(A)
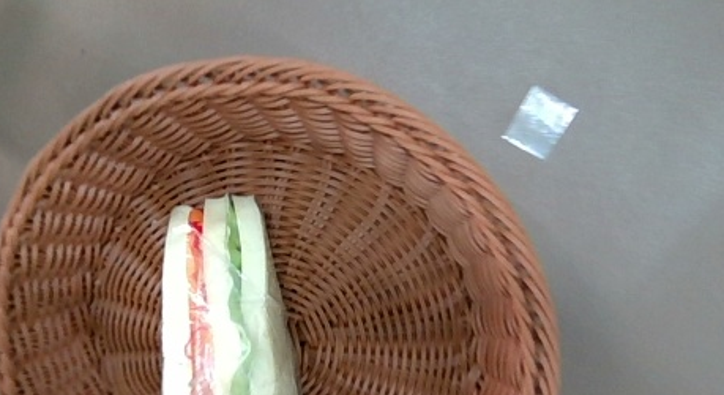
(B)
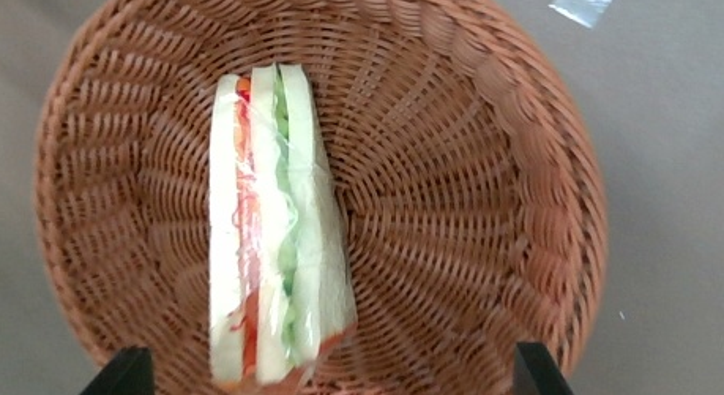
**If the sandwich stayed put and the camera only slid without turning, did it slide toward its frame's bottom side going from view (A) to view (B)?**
yes

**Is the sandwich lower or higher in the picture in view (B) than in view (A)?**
higher

